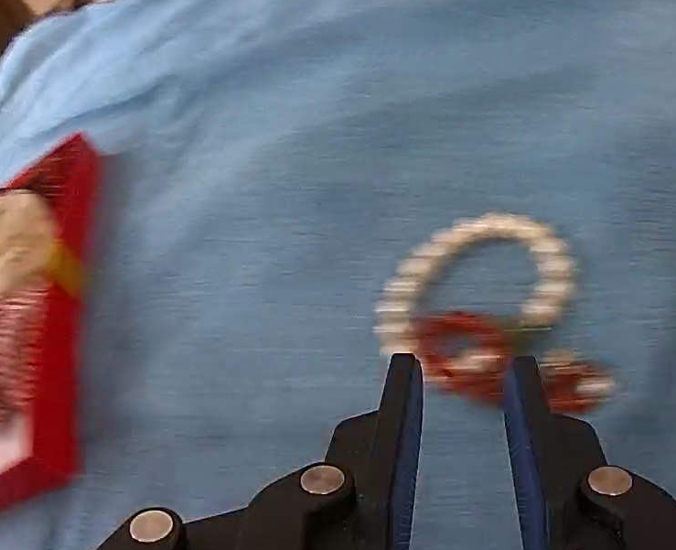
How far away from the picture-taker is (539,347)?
0.584 feet

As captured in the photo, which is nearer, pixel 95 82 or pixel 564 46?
pixel 564 46

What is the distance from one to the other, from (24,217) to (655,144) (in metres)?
0.366

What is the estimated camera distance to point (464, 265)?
0.211 metres

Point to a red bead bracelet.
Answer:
[477,352]

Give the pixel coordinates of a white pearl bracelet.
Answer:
(477, 270)

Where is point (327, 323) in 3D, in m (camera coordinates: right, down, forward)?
(-0.004, 0.019, 0.226)

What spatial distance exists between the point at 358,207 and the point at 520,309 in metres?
0.091

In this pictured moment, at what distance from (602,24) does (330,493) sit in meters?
0.260

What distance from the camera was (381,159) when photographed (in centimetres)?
25.6

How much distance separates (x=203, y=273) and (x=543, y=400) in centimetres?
20.6

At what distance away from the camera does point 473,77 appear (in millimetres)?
258

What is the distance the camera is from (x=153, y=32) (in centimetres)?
50.7

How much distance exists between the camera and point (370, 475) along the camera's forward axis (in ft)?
0.270

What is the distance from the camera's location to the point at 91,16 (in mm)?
606

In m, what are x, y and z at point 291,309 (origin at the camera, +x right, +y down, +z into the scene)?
(-0.020, 0.015, 0.238)

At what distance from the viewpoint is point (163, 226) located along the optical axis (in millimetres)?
312

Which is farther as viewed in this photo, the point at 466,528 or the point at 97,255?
the point at 97,255

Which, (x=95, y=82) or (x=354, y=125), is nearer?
(x=354, y=125)
